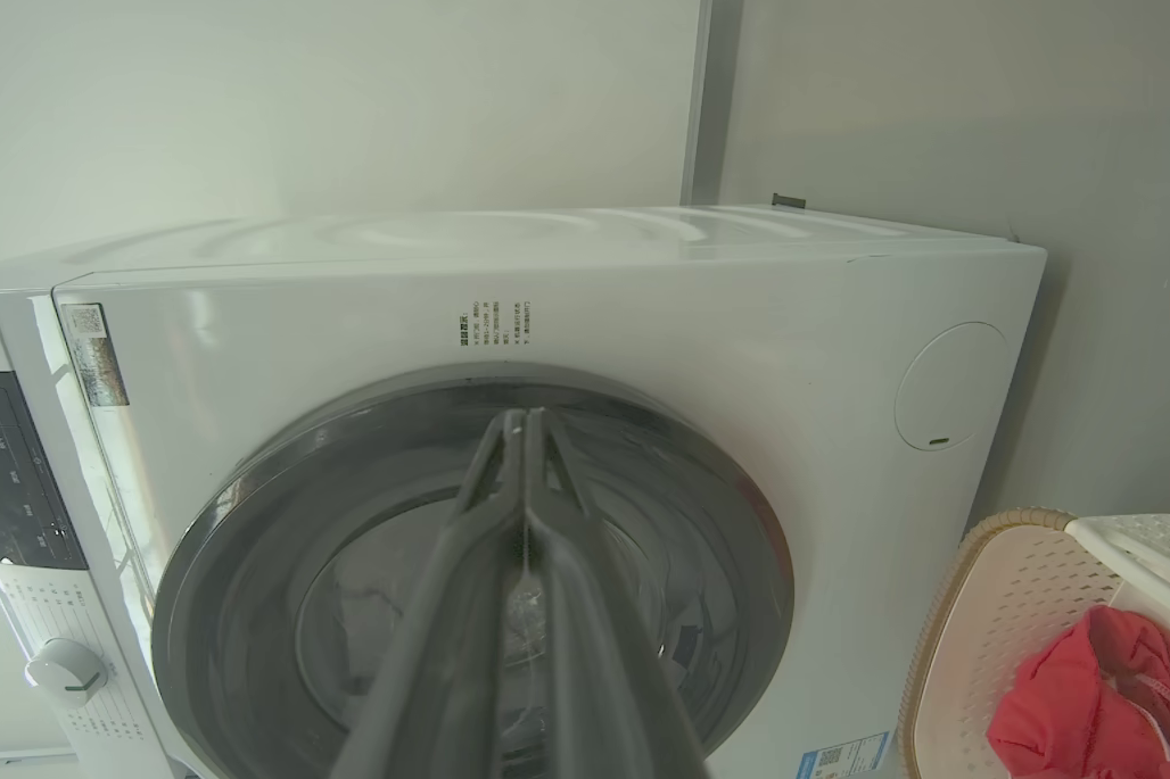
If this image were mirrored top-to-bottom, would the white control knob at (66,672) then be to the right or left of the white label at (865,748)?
Left.
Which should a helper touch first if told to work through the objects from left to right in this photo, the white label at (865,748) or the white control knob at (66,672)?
The white control knob.
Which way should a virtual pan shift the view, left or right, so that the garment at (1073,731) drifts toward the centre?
Right.
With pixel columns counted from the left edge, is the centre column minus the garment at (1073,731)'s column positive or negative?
Negative.
